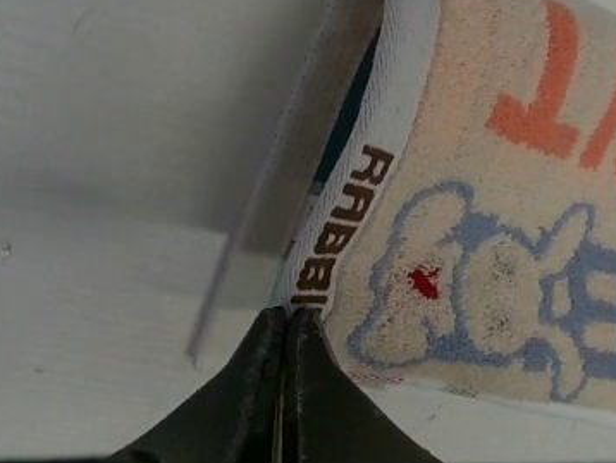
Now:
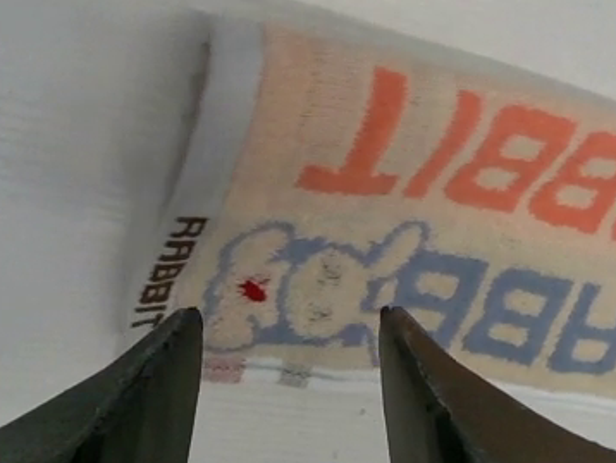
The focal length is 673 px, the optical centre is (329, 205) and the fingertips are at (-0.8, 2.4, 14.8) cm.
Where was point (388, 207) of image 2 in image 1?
[562, 179]
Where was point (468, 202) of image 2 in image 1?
out of view
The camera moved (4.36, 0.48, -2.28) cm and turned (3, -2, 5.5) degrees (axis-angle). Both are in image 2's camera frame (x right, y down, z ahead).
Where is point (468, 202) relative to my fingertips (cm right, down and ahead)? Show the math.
Same point in image 1: out of view, so can't triangulate
Depth by eye: about 24.1 cm
Right of the camera = (x - centre x) * depth / focal length = (468 - 329) * 24.1 / 673 = 5.0 cm
Down from the camera = (y - centre y) * depth / focal length = (202 - 205) * 24.1 / 673 = -0.1 cm
Offset = (right, down, depth) - fingertips = (5.0, -0.1, 24.1) - (-0.8, 2.4, 14.8) = (5.8, -2.5, 9.3) cm
If I closed now, would that point be between the fingertips? no
